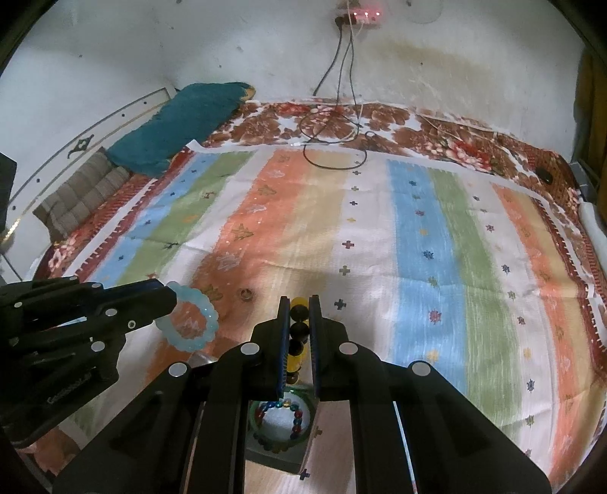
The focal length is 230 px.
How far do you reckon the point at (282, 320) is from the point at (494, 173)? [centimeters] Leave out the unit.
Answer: 82.8
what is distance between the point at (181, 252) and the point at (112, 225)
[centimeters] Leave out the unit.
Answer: 31.2
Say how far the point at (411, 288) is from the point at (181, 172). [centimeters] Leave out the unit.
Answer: 66.8
